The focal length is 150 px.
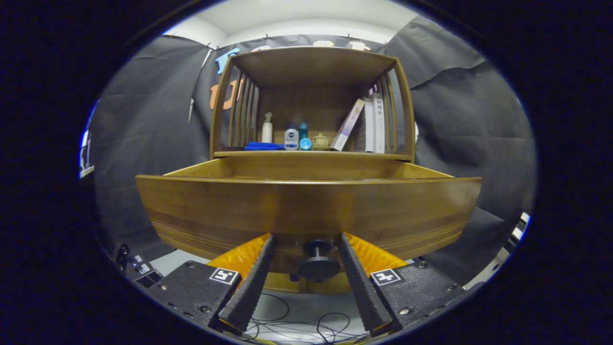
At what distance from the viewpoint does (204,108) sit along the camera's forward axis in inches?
34.33

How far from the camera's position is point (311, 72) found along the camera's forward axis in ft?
1.60

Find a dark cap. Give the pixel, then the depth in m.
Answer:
(291, 125), 0.637 m

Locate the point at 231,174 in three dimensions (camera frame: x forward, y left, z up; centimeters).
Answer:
(42.8, 24.2, 0.2)

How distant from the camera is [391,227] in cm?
15.0

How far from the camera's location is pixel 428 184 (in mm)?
136

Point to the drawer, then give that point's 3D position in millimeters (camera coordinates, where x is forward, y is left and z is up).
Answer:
(306, 211), at (141, 4, -39)

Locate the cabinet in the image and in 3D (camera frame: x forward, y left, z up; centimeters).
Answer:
[311, 100], at (65.2, -0.1, 40.8)

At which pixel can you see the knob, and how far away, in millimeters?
(317,262), 113 millimeters

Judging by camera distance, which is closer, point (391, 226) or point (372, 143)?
point (391, 226)

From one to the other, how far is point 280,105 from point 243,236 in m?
0.69

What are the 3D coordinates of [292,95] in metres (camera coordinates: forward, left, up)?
(0.647, 0.089, 0.444)

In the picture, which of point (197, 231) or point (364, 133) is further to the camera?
point (364, 133)

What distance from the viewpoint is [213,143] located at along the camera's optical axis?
0.35 metres

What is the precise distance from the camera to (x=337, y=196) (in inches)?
5.42

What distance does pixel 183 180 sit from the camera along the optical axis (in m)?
0.13

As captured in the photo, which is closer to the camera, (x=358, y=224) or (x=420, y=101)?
(x=358, y=224)

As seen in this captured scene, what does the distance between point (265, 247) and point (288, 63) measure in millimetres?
614

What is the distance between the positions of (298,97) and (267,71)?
0.748 ft

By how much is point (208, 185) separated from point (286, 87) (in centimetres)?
71.8

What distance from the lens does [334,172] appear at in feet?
1.44
